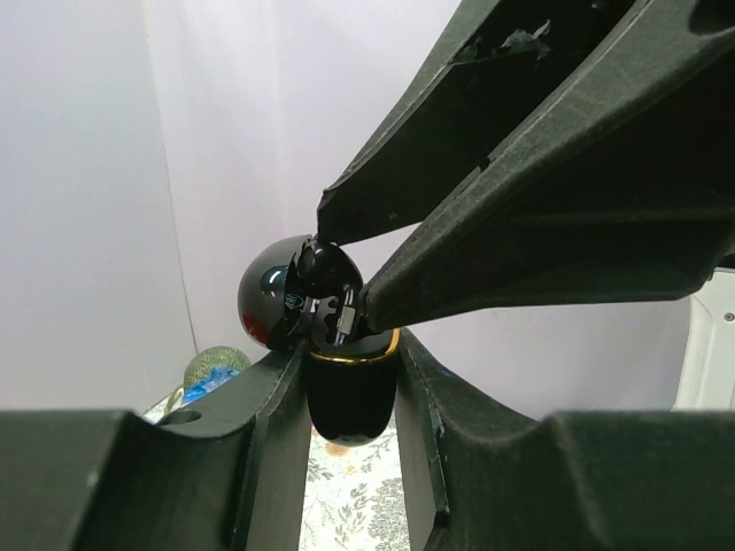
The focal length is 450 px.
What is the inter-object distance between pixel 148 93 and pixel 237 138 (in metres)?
0.188

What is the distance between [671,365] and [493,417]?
2.375 ft

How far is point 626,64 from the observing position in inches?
2.89

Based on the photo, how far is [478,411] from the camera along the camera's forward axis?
77mm

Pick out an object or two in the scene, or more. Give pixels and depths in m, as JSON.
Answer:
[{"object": "earbud", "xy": [327, 270], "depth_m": 0.116}, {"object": "charging case", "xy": [350, 402], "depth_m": 0.109}]

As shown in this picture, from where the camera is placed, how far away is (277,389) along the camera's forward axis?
90mm

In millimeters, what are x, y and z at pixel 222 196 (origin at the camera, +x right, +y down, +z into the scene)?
(-245, -149, 808)

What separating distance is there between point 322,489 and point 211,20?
72.7 centimetres

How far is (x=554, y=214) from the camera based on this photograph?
8.8 cm

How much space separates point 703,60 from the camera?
6.6 cm

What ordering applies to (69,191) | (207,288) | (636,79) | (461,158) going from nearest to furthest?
1. (636,79)
2. (461,158)
3. (69,191)
4. (207,288)

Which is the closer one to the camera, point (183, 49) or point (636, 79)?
point (636, 79)

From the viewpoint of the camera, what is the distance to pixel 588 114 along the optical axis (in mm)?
75

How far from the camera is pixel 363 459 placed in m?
0.659

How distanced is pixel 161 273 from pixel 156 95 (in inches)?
12.61

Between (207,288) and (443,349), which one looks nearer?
(443,349)

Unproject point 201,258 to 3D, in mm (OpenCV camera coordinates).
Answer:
(-303, -40, 868)

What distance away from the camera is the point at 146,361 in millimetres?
829
